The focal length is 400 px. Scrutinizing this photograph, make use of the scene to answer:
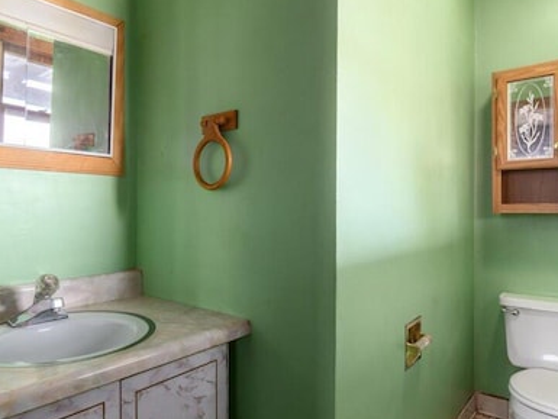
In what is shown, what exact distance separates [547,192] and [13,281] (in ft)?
8.00

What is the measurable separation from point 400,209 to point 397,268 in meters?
0.21

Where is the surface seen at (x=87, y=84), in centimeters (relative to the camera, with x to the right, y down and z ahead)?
(-69, -45, 141)

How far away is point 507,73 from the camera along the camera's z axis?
213 centimetres

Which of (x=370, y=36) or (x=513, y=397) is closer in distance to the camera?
(x=370, y=36)

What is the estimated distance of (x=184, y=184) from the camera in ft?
4.66

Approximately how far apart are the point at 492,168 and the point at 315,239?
156cm

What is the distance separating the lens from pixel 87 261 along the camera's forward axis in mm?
1422

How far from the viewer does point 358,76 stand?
3.81ft

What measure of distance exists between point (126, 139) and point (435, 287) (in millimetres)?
1423

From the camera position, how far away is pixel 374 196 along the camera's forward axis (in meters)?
1.27

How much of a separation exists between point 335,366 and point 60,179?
1077 millimetres

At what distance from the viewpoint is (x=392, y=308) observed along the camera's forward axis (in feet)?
4.52

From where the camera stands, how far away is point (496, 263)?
2263 mm

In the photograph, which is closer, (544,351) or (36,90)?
(36,90)

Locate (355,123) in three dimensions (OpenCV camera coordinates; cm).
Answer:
(21, -24, 115)

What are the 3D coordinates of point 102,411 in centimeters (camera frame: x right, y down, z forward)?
(-40, 45, 87)

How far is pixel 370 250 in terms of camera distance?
48.6 inches

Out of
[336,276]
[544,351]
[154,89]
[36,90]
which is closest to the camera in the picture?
[336,276]

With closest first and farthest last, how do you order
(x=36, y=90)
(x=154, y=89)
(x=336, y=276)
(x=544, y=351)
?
(x=336, y=276), (x=36, y=90), (x=154, y=89), (x=544, y=351)

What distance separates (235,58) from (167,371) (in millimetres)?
945

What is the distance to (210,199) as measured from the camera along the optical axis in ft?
4.39

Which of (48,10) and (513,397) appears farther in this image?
(513,397)
